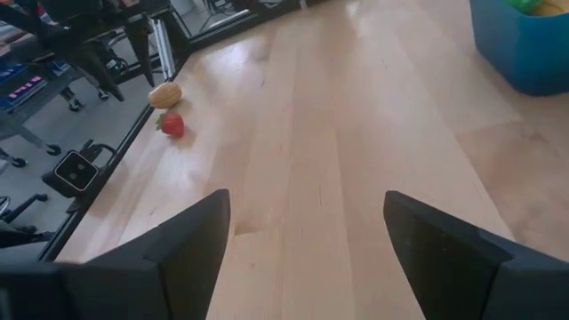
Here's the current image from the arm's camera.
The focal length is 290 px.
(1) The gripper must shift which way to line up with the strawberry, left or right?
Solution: left
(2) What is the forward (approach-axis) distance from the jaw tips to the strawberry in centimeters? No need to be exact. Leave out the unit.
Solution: 30
